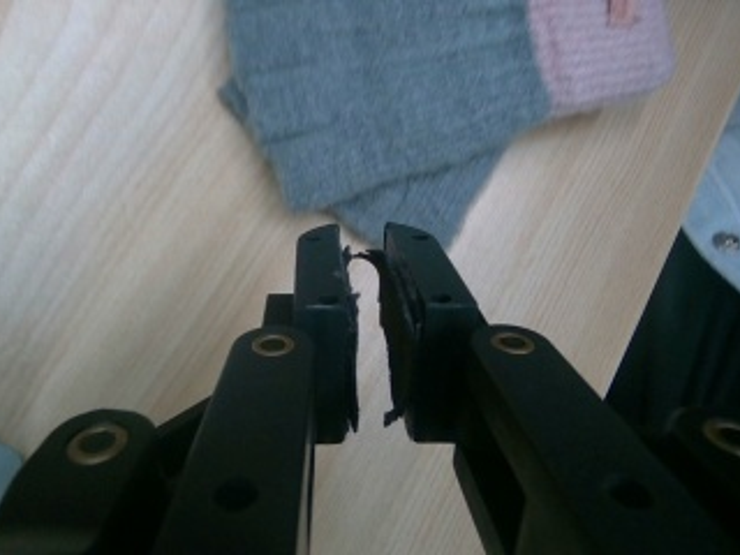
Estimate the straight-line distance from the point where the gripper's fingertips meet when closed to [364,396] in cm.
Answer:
7.0

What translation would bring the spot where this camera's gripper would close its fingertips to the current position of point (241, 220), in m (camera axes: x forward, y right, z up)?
(0.051, -0.043, 0.021)

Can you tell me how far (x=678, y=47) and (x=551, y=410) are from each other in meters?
0.228

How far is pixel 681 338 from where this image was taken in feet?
0.752

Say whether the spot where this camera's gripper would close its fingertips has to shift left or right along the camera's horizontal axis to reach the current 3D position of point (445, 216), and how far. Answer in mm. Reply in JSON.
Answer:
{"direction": "right", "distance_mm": 26}

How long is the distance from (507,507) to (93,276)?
0.134 m

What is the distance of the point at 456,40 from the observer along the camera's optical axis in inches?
7.01

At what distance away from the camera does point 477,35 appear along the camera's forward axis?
17.9 centimetres

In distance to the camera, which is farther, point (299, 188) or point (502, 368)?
point (299, 188)

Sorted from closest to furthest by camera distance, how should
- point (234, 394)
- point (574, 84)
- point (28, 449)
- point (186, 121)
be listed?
1. point (234, 394)
2. point (28, 449)
3. point (186, 121)
4. point (574, 84)

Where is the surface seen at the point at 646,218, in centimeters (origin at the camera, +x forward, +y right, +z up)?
(21.2, 11.1, 2.4)

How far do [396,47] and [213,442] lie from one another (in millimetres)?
155

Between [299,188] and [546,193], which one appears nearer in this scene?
[299,188]

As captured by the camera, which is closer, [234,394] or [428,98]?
[234,394]

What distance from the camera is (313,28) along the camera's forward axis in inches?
6.53

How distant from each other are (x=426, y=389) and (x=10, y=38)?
16.6 cm

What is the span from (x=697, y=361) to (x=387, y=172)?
16.5 cm

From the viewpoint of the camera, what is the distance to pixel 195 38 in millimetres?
164

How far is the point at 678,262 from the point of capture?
0.230 m

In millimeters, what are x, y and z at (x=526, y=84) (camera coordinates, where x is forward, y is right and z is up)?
(182, 55, 68)

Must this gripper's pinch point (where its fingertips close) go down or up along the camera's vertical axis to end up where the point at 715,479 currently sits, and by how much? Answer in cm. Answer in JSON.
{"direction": "down", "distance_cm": 2.0}

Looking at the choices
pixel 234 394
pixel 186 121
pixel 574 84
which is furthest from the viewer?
pixel 574 84

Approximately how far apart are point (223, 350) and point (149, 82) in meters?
0.091

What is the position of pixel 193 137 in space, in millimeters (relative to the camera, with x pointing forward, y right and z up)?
(161, -58, 46)

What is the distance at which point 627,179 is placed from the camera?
212 millimetres

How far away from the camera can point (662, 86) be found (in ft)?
0.729

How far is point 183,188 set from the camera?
15.8 cm
